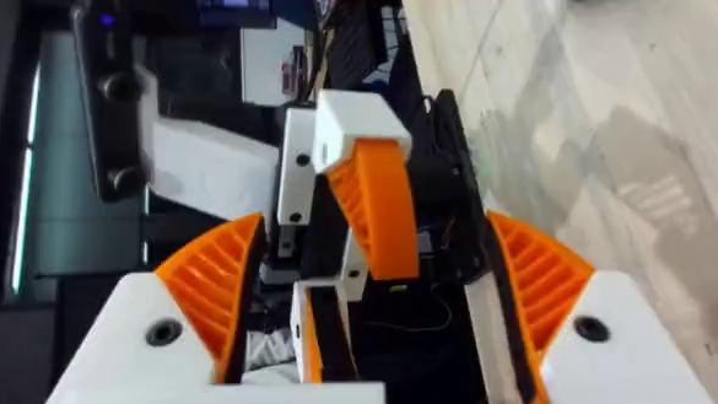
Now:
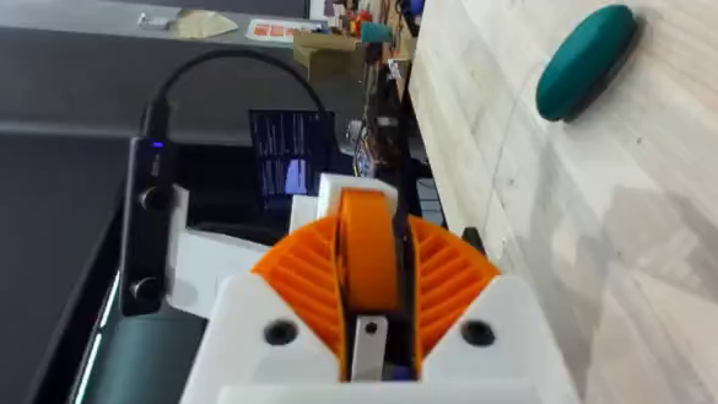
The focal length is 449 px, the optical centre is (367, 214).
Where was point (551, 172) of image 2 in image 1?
[547, 53]
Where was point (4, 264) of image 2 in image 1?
out of view
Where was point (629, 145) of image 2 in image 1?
[640, 48]
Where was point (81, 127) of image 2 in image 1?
out of view
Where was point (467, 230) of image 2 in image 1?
[442, 92]
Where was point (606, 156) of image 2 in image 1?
[613, 54]
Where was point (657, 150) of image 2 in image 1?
[669, 63]
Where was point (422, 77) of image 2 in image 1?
out of view
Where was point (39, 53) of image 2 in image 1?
out of view
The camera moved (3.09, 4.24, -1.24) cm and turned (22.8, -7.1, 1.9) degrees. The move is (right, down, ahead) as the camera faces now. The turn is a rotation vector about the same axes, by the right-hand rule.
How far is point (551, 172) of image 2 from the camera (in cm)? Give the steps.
Match in image 1: (547, 53)
Lens distortion: small
Without the rotation = (547, 53) rotated by (-22.8, 7.1, -1.9) degrees = (599, 228)
Parallax in y = 228 − 172 = 56 px
Pixels from centre = 228 − 214 = 14 px
Depth = (focal length × move down − pixels from centre × move ahead) / parallax = (449 × 4.24 − 14 × (-1.24)) / 56 = (1903.76 − (-17.36)) / 56 = 1921.12 / 56 = 34.3 cm
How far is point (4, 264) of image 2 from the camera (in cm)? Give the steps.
Match in image 1: out of view, so can't triangulate
Depth by eye ≈ 208.1 cm
